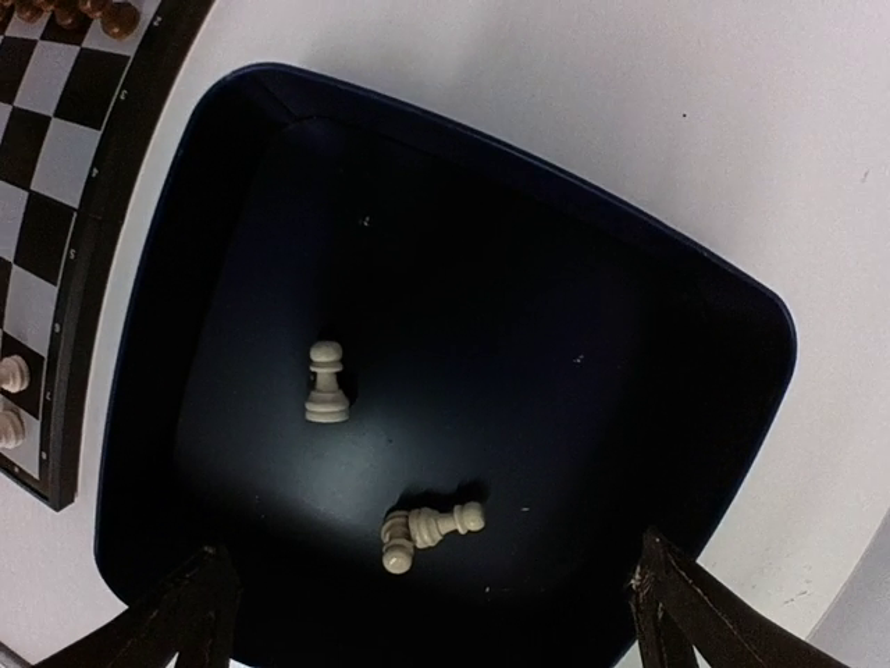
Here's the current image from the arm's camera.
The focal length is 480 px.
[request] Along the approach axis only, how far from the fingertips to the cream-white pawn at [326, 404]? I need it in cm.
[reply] 7.1
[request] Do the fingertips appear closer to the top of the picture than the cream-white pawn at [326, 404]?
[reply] no
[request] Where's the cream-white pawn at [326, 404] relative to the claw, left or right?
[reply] left
